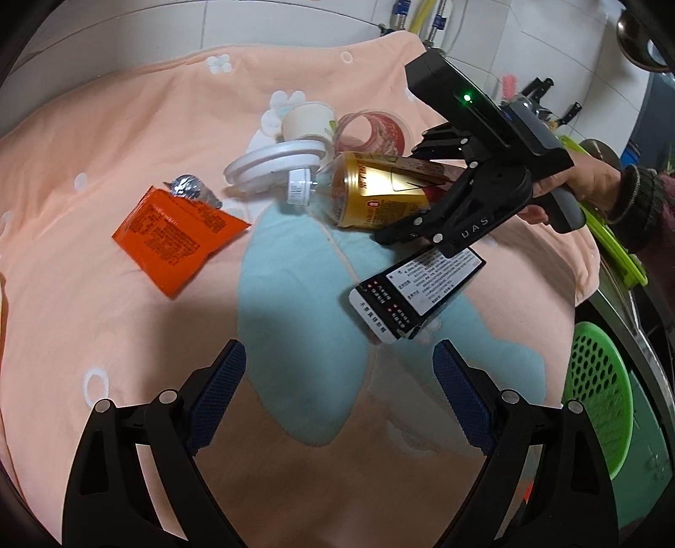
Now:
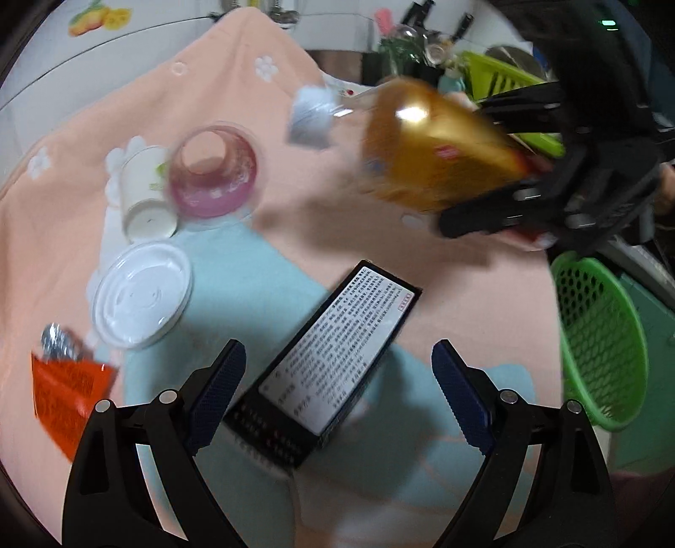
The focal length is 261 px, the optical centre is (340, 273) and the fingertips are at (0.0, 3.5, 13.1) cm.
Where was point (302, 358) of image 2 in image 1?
[416, 268]
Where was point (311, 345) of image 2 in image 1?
[421, 264]
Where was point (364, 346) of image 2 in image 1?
[452, 276]
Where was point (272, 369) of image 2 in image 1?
[397, 267]
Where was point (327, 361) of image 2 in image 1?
[430, 275]
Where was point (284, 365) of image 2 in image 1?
[404, 268]
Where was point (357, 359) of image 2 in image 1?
[448, 281]
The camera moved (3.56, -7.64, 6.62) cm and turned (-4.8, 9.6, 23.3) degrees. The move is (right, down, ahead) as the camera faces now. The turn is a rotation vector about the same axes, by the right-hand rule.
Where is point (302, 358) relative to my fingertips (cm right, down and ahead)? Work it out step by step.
Match in image 1: (416, 268)
Lens distortion: small
Corrected for the turn = (416, 268) rotated by (4.8, -9.6, -23.3) degrees = (360, 227)
Parallax in y = 227 − 358 = -131 px
Pixels from centre = 227 − 273 = -46 px
Depth = (focal length × move down − pixels from centre × move ahead) / parallax = (261 × (-7.64) − (-46) × 6.62) / (-131) = (-1994.04 − (-304.52)) / (-131) = -1689.52 / (-131) = 12.9 cm
Right of the camera ≈ -1.9 cm
Down from the camera ≈ 4.4 cm
From the fingertips = (right, down, depth) − fingertips = (-1.9, 4.4, 12.9) − (0.0, 3.5, 13.1) = (-1.9, 0.9, -0.2) cm
Between the fingers? yes
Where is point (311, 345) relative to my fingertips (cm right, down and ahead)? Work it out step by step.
Match in image 1: (421, 264)
Lens distortion: small
Corrected for the turn = (421, 264) rotated by (4.8, -9.6, -23.3) degrees = (363, 221)
Parallax in y = 221 − 345 = -124 px
Pixels from centre = 221 − 273 = -52 px
Depth = (focal length × move down − pixels from centre × move ahead) / parallax = (261 × (-7.64) − (-52) × 6.62) / (-124) = (-1994.04 − (-344.24)) / (-124) = -1649.8 / (-124) = 13.3 cm
Right of the camera = (x − centre x) × depth / focal length = (311 − 340) × 13.3 / 261 = -1.5 cm
Down from the camera = (y − centre y) × depth / focal length = (345 − 273) × 13.3 / 261 = 3.7 cm
From the fingertips = (right, down, depth) − fingertips = (-1.5, 3.7, 13.3) − (0.0, 3.5, 13.1) = (-1.5, 0.2, 0.2) cm
Between the fingers? yes
